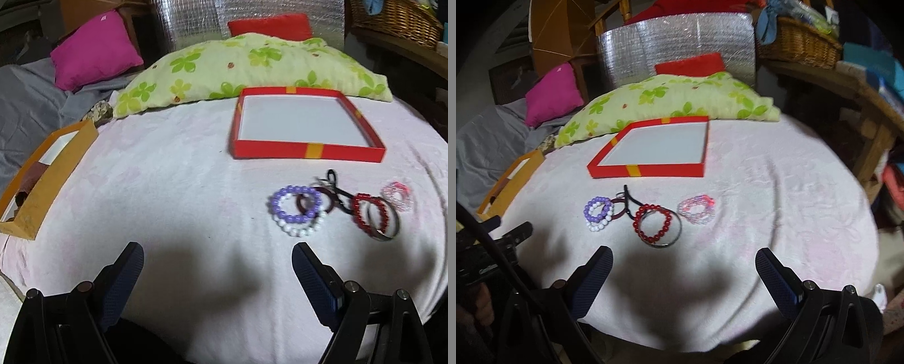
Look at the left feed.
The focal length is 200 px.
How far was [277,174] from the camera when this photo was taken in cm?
29.1

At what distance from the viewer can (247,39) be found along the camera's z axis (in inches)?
23.78

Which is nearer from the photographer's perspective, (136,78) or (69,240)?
(69,240)

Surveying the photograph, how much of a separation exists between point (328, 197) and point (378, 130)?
274 millimetres

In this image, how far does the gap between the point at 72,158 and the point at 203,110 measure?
0.352 meters

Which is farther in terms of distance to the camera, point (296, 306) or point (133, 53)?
point (133, 53)

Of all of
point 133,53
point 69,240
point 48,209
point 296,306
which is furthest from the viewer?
point 133,53

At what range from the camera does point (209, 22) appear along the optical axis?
829mm

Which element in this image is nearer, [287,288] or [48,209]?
[287,288]

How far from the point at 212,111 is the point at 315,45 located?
22.47 inches

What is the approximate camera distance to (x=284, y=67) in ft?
1.562

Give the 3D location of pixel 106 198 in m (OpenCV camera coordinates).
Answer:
(-0.198, 0.025, 0.302)

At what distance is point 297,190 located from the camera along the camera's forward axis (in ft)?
0.797

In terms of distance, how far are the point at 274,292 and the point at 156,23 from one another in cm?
123.6

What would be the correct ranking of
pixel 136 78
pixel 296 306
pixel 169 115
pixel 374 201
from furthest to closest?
pixel 136 78
pixel 169 115
pixel 374 201
pixel 296 306

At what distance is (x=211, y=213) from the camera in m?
0.258

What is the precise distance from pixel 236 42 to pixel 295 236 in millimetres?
635

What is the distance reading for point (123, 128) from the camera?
1.614 ft

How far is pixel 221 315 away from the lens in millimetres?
173

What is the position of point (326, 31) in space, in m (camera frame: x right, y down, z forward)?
(0.548, -0.802, 0.756)

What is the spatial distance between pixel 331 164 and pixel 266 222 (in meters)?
0.152

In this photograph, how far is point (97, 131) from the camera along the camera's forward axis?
49.6 cm

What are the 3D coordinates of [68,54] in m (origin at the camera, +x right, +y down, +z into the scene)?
(-0.667, -0.573, 0.560)
